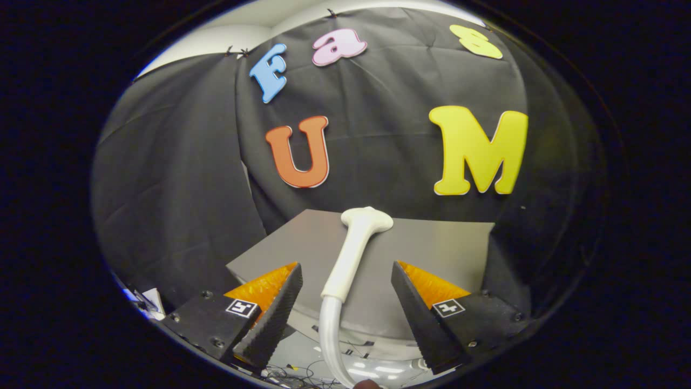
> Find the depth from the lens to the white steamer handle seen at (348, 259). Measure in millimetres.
~211 millimetres.
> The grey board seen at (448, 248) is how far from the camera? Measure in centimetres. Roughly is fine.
~24 centimetres.
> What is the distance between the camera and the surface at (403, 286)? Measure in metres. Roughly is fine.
~0.11 metres.
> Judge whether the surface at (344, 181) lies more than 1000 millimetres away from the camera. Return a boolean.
False
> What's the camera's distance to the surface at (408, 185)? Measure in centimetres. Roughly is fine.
~51 centimetres.
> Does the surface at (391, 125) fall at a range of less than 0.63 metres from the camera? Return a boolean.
True
